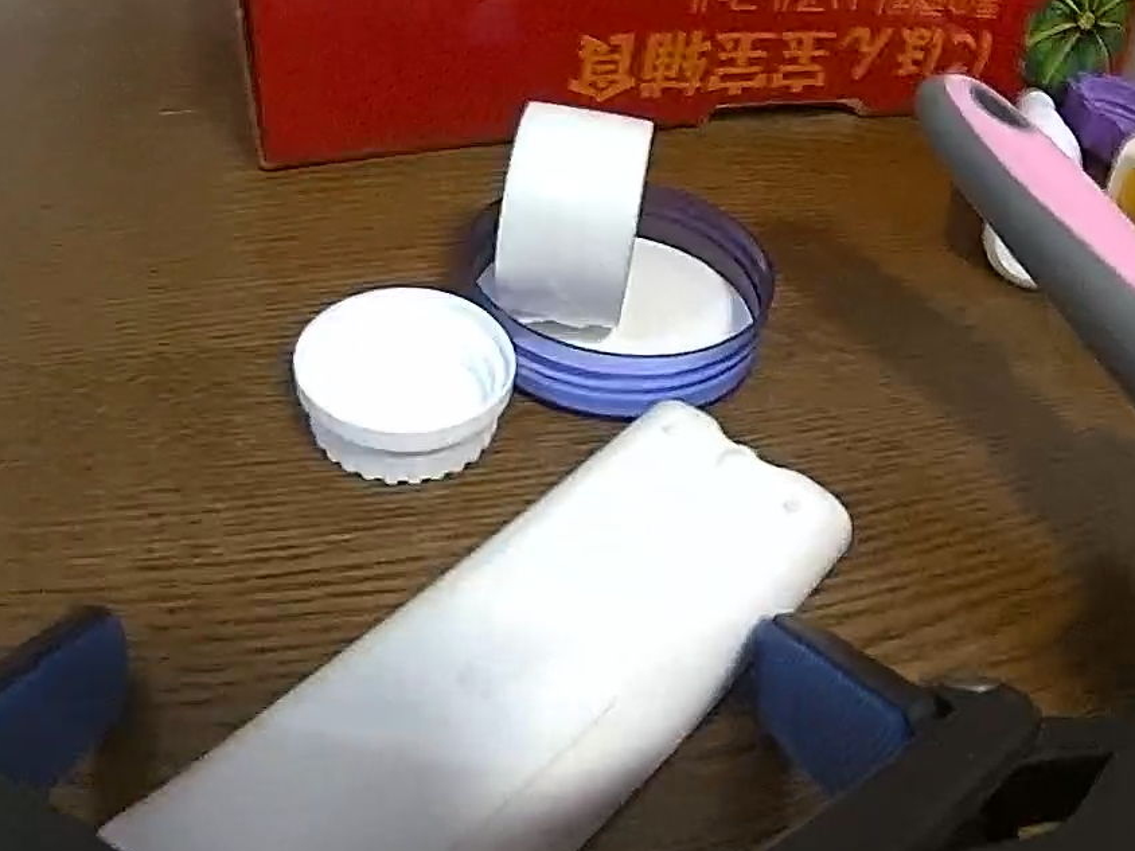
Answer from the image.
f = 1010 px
(1) Which one is closer up, the white tape roll at (572, 194) or the white case at (445, 764)?
Solution: The white case.
(2) I need the width of the white tape roll at (572, 194). A rough figure will do. Say it as you would aloud.
Solution: Three centimetres.
